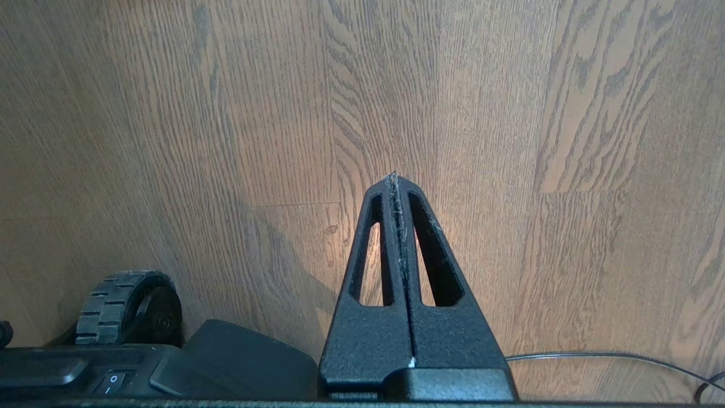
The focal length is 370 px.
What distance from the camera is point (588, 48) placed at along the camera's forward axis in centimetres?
39.5

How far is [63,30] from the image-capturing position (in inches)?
15.88

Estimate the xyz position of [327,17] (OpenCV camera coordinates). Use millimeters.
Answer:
(-38, -204, 391)

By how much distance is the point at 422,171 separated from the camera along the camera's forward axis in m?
0.456

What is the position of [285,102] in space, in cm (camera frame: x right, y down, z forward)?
(-9.1, -12.3, 42.9)

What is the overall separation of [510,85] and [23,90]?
0.567 m

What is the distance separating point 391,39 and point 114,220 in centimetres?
43.5

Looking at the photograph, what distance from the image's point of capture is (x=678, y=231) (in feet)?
1.589

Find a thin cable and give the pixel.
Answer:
(612, 355)

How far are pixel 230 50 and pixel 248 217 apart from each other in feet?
0.677

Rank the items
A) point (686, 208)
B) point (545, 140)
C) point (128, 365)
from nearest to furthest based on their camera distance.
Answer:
point (128, 365), point (545, 140), point (686, 208)

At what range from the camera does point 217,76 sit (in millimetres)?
419

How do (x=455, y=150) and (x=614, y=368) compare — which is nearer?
(x=455, y=150)

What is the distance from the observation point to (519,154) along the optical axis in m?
0.441

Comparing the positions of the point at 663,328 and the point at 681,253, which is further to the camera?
the point at 663,328

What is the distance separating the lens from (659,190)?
0.460 metres

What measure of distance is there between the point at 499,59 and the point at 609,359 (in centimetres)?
49.4

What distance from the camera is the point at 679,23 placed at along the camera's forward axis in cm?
38.5

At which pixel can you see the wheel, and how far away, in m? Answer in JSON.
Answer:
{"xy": [128, 306], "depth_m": 0.434}
